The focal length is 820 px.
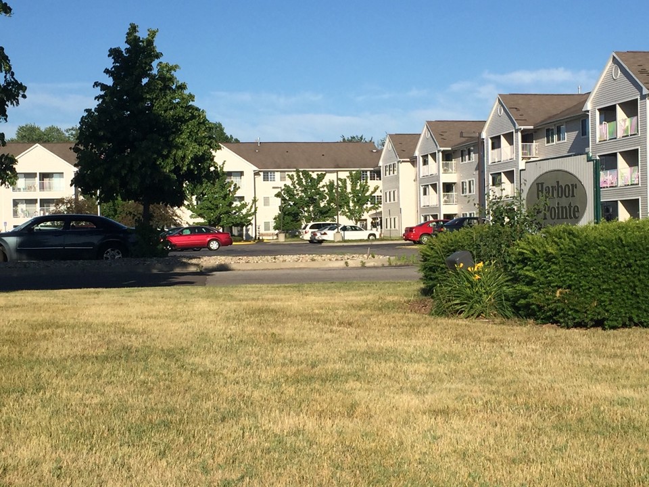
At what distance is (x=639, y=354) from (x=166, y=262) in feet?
59.9

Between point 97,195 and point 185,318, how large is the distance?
67.3ft

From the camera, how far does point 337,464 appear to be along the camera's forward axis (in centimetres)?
479

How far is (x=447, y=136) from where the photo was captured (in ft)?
249

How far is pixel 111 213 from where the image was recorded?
7031 cm

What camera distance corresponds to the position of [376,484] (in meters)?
4.45

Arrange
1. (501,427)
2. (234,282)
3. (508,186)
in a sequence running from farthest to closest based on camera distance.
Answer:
(508,186)
(234,282)
(501,427)

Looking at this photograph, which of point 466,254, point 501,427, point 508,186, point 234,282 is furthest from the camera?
point 508,186

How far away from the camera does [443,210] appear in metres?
75.3

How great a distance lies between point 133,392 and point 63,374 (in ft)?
3.86

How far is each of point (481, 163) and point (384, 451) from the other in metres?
65.1

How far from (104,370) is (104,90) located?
22356 mm

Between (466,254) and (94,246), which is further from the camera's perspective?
(94,246)

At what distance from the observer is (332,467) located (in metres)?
4.73

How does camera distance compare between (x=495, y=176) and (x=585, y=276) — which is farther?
(x=495, y=176)

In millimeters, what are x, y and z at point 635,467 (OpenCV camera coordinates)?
(1764, 1269, 4629)

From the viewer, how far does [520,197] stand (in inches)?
530

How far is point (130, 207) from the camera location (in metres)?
67.5

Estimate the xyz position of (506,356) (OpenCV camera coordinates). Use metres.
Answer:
(1.86, 1.16, 8.37)

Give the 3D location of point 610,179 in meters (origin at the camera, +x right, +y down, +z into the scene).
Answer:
(16.86, -3.76, 48.00)

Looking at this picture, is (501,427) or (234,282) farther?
(234,282)

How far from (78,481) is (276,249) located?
45.7 meters

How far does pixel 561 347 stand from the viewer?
889 cm
